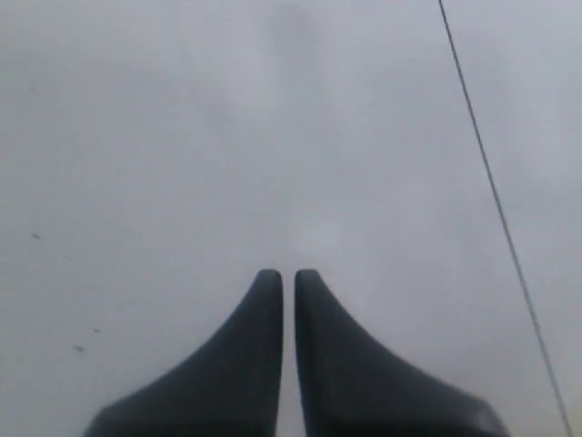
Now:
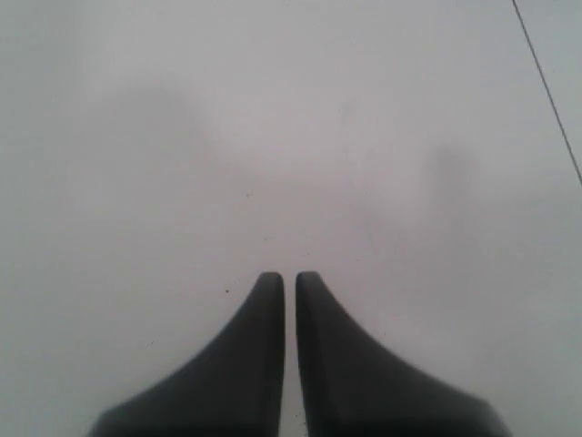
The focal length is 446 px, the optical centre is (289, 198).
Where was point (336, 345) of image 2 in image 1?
on the gripper
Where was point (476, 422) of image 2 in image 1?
on the gripper
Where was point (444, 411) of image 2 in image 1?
on the gripper
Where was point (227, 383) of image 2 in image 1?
on the gripper
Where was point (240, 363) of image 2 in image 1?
on the gripper
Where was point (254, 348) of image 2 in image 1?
on the gripper
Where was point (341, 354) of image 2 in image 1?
on the gripper
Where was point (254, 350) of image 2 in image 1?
on the gripper
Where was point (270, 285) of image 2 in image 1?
on the gripper
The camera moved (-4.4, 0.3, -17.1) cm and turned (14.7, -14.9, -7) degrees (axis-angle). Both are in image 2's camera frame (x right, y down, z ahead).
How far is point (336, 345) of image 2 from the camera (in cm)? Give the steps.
Match in image 1: it moves with the camera, so can't triangulate
Estimated depth: about 7.8 cm
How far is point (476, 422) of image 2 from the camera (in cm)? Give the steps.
Match in image 1: it moves with the camera, so can't triangulate
Estimated depth: about 5.3 cm
